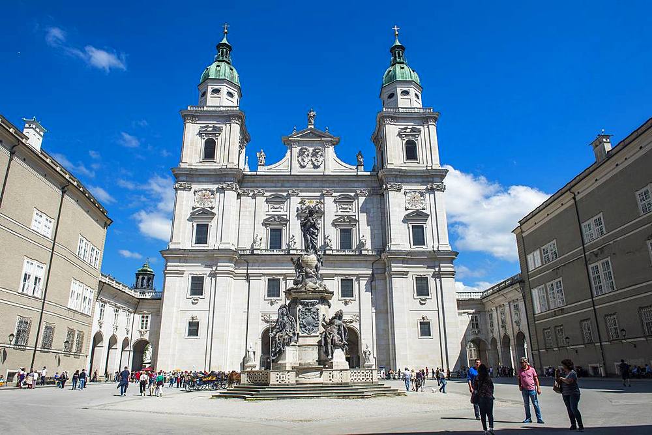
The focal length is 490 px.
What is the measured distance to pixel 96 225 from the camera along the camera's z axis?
1555 inches

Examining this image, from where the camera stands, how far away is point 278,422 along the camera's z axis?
12.5 metres

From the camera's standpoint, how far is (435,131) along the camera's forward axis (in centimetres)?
4888

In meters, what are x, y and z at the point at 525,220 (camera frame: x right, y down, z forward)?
(17.37, 0.28, 42.34)

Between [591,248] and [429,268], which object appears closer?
[591,248]

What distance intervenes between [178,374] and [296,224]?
661 inches

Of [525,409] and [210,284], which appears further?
[210,284]

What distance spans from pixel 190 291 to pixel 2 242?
17668 millimetres

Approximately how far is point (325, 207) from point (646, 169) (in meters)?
26.6

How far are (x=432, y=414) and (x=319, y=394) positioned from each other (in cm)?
544

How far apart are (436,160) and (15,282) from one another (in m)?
36.1

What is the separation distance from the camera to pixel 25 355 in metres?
28.1

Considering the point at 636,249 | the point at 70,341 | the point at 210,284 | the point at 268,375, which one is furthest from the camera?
the point at 210,284

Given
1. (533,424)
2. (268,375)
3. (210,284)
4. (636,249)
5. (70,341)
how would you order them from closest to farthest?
(533,424) → (268,375) → (636,249) → (70,341) → (210,284)

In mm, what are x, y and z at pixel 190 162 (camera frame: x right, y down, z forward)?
(-12986, -5232, 46375)

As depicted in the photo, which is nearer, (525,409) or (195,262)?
(525,409)

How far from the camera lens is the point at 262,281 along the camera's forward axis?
43344mm

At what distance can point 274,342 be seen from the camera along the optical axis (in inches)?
852

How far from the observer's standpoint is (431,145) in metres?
48.2

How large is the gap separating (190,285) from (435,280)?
21.7 metres

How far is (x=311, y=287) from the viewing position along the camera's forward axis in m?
22.5

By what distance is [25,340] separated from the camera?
28.2 metres

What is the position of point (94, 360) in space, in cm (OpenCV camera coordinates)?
(-2022, 1245, 4234)
